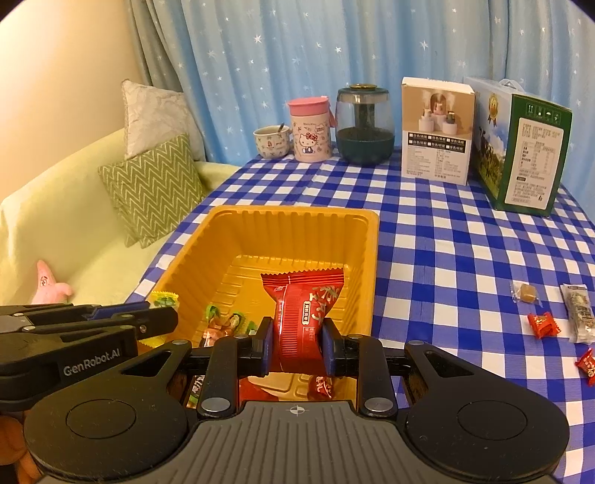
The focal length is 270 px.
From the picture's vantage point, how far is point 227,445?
4.4cm

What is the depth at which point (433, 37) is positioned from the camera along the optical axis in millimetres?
503

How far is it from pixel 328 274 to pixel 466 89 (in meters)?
0.459

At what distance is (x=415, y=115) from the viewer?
412 mm

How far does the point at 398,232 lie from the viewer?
37.0 cm

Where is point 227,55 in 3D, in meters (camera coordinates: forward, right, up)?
(0.884, -0.280, 0.819)

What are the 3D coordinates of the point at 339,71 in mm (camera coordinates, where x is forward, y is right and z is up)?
(691, 126, 556)

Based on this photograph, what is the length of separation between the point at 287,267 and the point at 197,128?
1134 millimetres

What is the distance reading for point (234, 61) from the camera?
89.3 cm

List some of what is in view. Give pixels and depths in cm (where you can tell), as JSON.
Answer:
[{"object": "pale wrapped bar", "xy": [578, 313]}, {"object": "red snack packet", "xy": [301, 313], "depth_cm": 13.3}, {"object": "table", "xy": [465, 238], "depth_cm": 34.0}]

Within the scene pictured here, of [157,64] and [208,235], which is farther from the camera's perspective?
[157,64]

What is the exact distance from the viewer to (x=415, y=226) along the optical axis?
375 millimetres

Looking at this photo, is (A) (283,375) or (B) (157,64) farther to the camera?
(B) (157,64)

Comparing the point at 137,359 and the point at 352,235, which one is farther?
the point at 352,235

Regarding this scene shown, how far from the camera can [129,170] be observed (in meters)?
0.928

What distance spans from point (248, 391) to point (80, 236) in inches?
46.63

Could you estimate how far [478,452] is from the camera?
0.116 feet

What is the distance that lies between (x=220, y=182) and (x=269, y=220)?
899 mm
